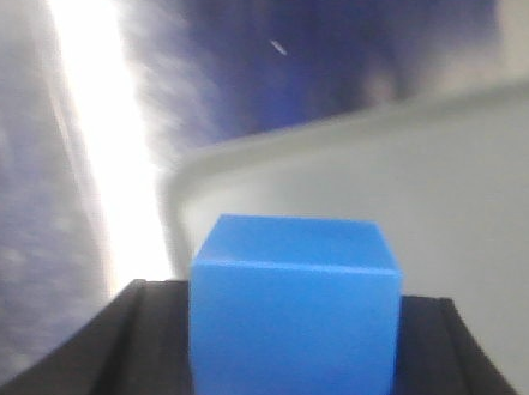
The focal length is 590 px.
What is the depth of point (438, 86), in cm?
39.7
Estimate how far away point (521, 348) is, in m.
0.287
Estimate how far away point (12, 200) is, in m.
0.321
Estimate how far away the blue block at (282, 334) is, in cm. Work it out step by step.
True size ≈ 3.2 cm
Edge pixels: (189, 330), (395, 341)
Apparent size = √((395 - 189)² + (341 - 330)²) = 206 px
Distance = focal length × true size / apparent size = 590 × 3.2 / 206 = 9.2 cm
